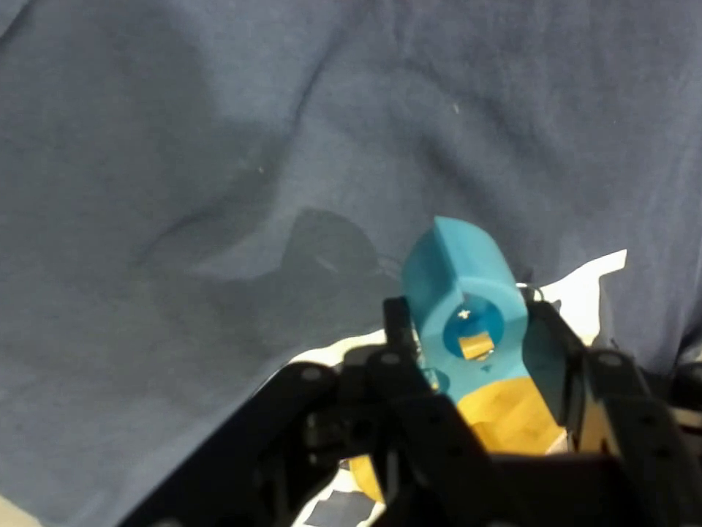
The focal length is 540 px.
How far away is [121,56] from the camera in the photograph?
0.599ft

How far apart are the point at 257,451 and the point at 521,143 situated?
0.20 metres

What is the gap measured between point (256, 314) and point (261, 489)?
17.4 cm

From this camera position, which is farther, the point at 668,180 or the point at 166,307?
the point at 668,180

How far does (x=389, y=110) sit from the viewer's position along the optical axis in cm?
21.8

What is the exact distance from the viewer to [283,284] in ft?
0.84

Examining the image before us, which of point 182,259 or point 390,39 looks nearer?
point 390,39

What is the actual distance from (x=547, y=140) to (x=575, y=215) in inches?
2.16

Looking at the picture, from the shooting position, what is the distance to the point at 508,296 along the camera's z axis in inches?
5.99

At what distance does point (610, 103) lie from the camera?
0.814 feet

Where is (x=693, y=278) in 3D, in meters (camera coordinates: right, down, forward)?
(0.221, 0.010, 0.340)

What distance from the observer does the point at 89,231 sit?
0.22 meters

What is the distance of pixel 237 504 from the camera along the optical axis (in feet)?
0.28

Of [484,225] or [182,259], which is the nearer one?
[182,259]

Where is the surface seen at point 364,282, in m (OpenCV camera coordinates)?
(0.007, 0.010, 0.269)

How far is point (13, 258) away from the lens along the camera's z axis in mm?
214

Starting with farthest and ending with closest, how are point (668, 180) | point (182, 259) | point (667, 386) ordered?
point (668, 180)
point (182, 259)
point (667, 386)

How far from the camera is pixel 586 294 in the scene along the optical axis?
323 mm

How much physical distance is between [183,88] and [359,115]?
2.64 inches

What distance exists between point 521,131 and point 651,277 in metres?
0.16

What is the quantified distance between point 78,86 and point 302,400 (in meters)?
0.14

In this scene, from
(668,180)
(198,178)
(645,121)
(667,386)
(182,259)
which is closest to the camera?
(667,386)

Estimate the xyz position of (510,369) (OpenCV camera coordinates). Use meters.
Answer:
(0.050, 0.033, 0.166)
